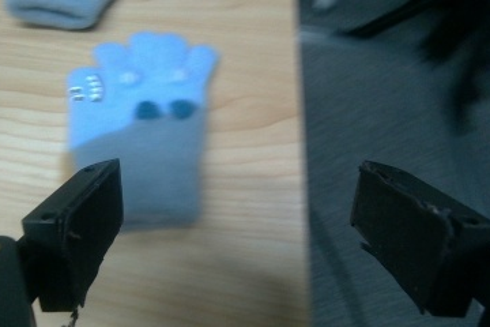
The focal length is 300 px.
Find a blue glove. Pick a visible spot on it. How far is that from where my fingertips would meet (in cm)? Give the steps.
Where the fingertips would meet: at (231, 180), depth ~ 11.2 cm
Blue glove: at (136, 96), depth ~ 16.2 cm
Ahead = object depth - fingertip depth = 16.2 - 11.2 = 5.0 cm
Right of the fingertips ~ -4.8 cm
Down from the fingertips ~ -4.3 cm
Distance = sqrt(ahead**2 + right**2 + down**2) = sqrt(5.0**2 + (-4.8)**2 + (-4.3)**2) = 8.2 cm
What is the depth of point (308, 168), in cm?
85.8
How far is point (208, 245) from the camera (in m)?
0.133
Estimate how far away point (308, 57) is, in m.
1.091
